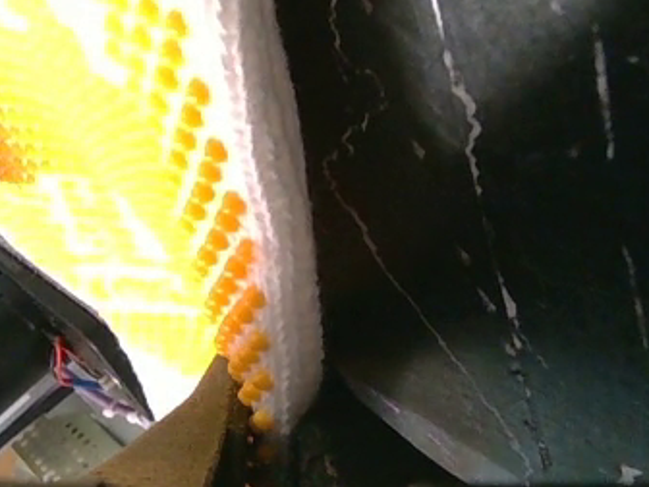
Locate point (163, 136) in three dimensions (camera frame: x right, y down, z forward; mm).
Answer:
(-20, -13, 91)

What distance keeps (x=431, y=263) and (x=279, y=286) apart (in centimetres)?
2.0

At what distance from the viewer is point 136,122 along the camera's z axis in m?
0.095

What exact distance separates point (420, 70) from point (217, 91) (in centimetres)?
2.1

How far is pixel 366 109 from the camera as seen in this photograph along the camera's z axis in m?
0.084

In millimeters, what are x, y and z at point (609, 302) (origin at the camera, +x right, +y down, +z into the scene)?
(28, 6, 77)

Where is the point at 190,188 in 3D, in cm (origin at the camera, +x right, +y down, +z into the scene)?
(-1.7, -0.7, 9.3)

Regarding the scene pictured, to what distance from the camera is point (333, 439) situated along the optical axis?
3.60 inches

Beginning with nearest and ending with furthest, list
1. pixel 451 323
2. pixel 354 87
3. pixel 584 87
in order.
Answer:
pixel 584 87 → pixel 354 87 → pixel 451 323

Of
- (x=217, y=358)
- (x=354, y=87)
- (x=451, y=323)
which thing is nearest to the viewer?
(x=354, y=87)

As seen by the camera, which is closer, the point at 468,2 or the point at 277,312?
the point at 468,2

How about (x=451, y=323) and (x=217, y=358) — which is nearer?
(x=451, y=323)

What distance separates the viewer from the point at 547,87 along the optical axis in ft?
0.208

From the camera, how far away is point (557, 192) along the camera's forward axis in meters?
0.071

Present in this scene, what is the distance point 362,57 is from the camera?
0.078 meters

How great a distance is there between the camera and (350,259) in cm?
11.2

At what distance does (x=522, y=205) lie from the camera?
0.076 metres

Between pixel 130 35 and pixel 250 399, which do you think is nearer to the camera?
pixel 130 35

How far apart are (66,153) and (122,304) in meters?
0.043

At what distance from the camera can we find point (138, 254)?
0.134m

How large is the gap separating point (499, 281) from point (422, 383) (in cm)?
4.1

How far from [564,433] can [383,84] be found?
5.5 centimetres
